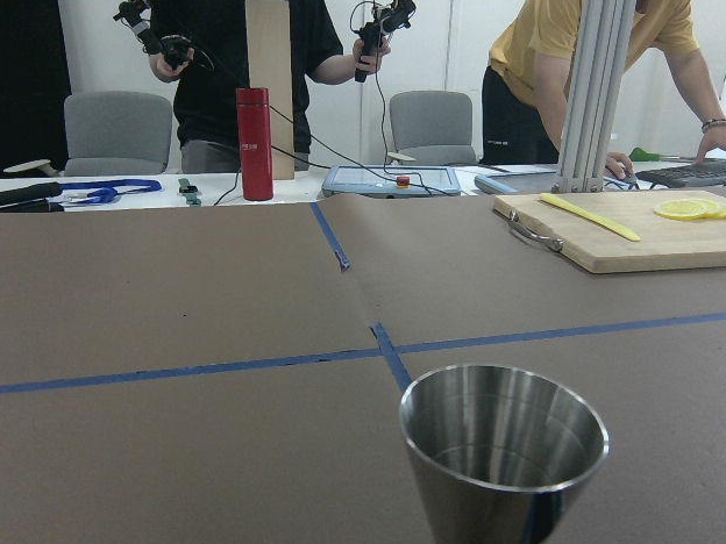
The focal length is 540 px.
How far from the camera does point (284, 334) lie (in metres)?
0.40

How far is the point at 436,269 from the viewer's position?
1.738 ft

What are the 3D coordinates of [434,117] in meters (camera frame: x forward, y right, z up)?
(2.481, 0.328, 0.706)

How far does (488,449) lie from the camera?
14.9cm

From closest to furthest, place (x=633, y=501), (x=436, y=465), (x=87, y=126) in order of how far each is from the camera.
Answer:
(x=436, y=465) → (x=633, y=501) → (x=87, y=126)

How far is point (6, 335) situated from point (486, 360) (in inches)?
13.69

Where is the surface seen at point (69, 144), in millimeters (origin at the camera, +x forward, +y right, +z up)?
(2081, -1128, 490)

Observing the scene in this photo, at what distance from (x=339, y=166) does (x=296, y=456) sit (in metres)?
1.09

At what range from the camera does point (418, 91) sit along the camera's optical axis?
7.976ft

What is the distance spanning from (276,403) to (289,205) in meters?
0.44

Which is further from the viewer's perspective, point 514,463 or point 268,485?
point 268,485

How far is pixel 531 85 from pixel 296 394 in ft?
5.42

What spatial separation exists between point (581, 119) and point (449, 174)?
20.22 inches

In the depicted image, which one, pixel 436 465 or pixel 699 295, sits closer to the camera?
pixel 436 465

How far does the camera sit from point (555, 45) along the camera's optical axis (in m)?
1.51

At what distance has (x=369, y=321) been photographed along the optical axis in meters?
0.43

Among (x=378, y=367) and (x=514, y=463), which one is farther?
(x=378, y=367)

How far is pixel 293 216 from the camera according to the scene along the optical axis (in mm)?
681

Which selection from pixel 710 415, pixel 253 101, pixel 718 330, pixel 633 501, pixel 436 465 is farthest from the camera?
pixel 253 101

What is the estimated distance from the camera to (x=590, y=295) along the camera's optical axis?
0.48 m

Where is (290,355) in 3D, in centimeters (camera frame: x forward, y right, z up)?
(37.7, -5.1, -5.8)

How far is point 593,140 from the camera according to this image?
76.6 centimetres

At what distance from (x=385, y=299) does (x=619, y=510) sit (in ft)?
0.82
